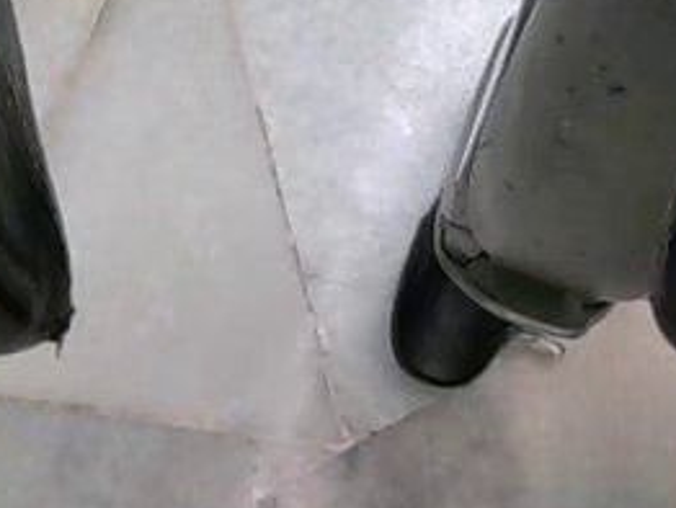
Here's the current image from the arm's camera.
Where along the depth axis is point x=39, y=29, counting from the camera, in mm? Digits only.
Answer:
625
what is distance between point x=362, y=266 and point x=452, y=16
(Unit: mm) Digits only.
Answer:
158
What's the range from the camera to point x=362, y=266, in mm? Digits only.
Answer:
603
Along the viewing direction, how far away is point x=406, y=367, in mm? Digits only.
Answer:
577
